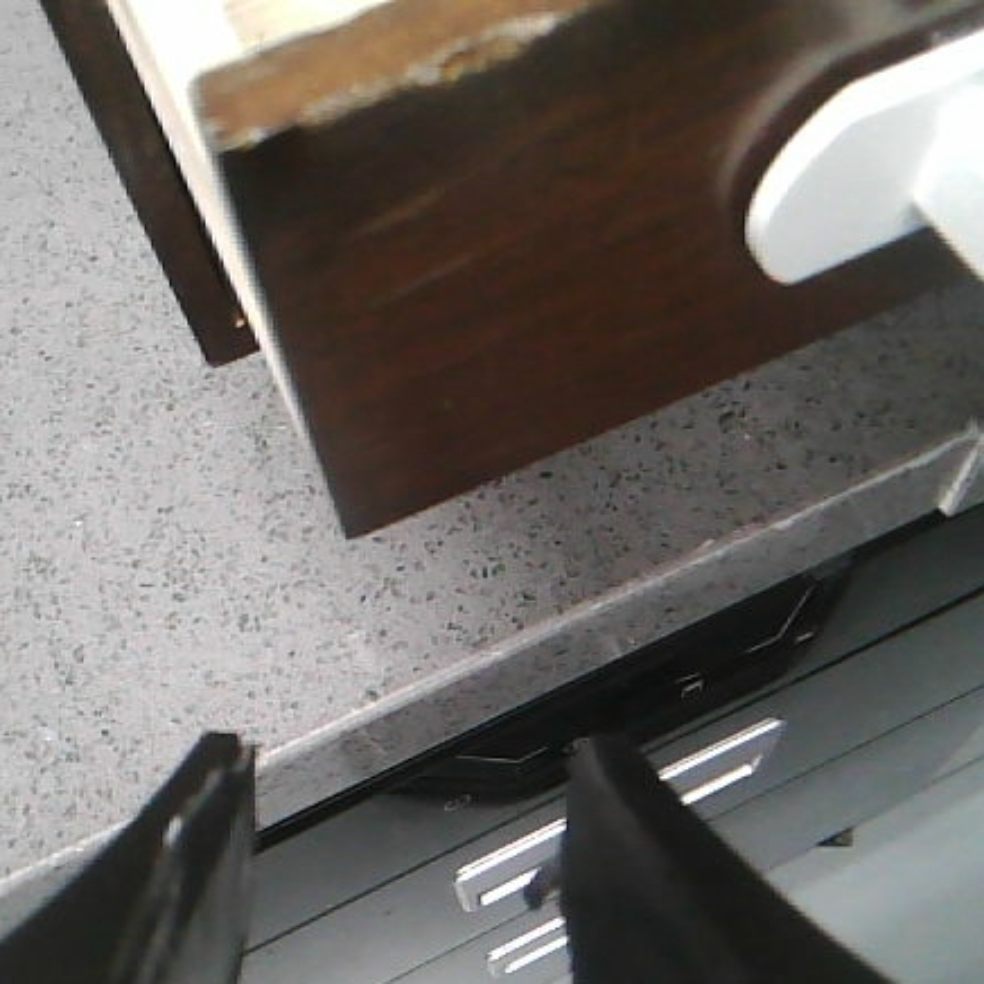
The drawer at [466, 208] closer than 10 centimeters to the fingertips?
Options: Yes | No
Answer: Yes
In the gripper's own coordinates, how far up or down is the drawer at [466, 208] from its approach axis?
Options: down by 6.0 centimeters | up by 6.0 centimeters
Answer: up by 6.0 centimeters
